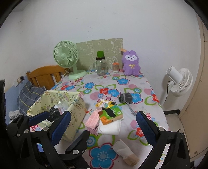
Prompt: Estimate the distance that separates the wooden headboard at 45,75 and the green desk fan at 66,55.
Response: Approximately 63 centimetres.

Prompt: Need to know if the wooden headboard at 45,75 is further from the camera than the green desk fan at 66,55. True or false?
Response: True.

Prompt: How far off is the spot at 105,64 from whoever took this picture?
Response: Approximately 59 centimetres.

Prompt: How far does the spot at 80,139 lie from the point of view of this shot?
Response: Approximately 8 centimetres.

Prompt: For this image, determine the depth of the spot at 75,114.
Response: Approximately 24 centimetres.

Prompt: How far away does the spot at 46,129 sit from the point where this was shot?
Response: Approximately 6 centimetres.

